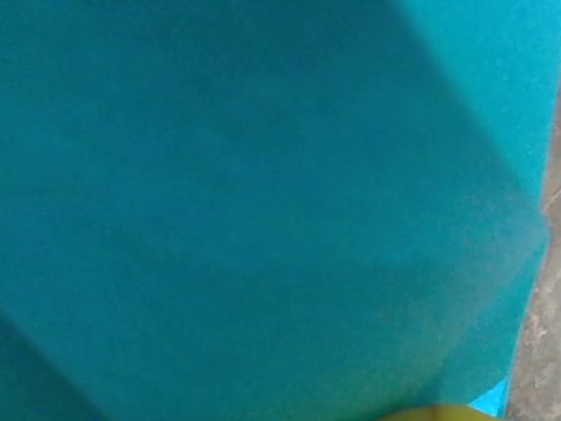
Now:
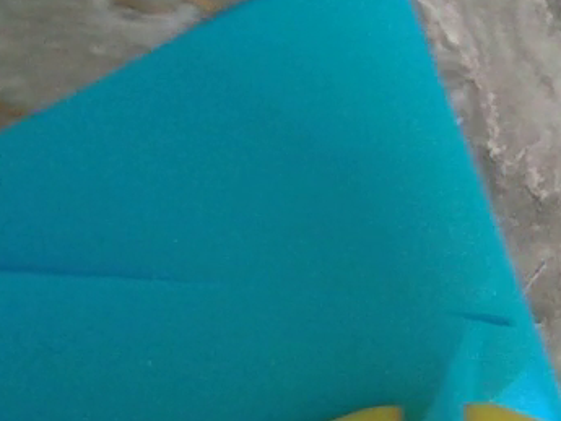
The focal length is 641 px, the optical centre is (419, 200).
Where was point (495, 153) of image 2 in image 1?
out of view
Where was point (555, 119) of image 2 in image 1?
out of view
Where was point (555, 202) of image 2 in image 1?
out of view
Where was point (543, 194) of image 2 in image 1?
out of view
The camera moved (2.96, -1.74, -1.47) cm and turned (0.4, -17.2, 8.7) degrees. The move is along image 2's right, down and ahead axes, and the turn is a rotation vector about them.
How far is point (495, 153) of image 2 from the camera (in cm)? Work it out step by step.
In image 1: out of view, so can't triangulate
Depth by eye ≈ 9.0 cm
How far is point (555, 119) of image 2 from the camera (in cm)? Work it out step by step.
In image 1: out of view, so can't triangulate
Depth by eye ≈ 9.5 cm
